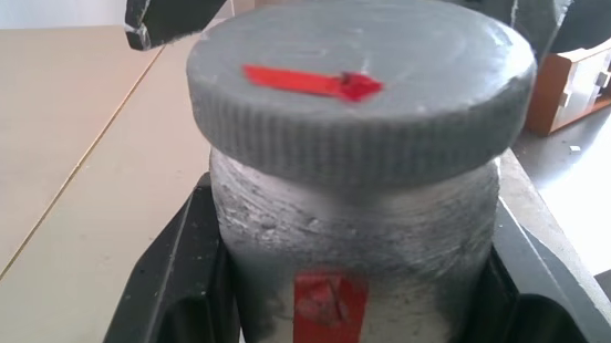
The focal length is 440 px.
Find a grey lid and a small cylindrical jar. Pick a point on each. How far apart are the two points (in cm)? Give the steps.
Grey lid: pixel (368, 145), depth ≈ 5.1 cm
Small cylindrical jar: pixel (358, 206), depth ≈ 5.4 cm
Offset in the image plane ≈ 0.8 cm
Depth offset = 5.4 − 5.1 = 0.3 cm
Distance = √(offset in the image plane² + depth offset²) = √(0.8² + 0.3²) = 0.9 cm
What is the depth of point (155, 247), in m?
0.07
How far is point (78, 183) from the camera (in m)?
0.38
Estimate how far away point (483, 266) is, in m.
0.07
